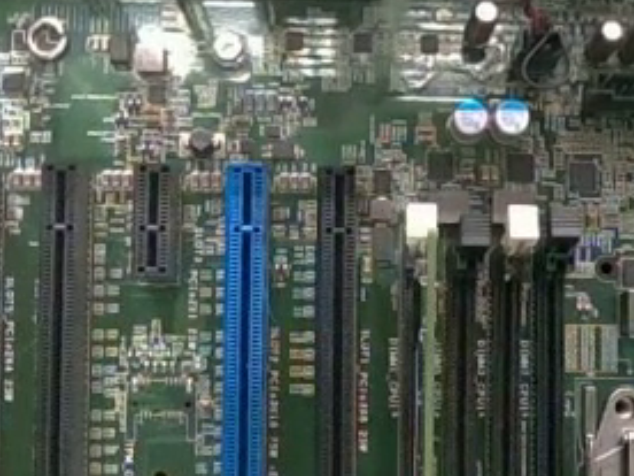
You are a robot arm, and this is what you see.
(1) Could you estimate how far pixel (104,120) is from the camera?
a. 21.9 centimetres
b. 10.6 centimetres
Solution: a.
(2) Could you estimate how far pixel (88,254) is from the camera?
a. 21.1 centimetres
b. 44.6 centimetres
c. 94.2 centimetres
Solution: a.
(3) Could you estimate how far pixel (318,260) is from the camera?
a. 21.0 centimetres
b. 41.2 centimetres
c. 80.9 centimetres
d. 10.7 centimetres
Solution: a.
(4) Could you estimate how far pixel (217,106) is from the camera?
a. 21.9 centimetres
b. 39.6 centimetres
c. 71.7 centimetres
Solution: a.
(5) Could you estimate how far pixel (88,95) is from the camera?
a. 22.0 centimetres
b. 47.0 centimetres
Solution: a.
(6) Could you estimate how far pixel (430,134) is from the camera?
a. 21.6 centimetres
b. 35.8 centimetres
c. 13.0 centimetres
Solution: a.
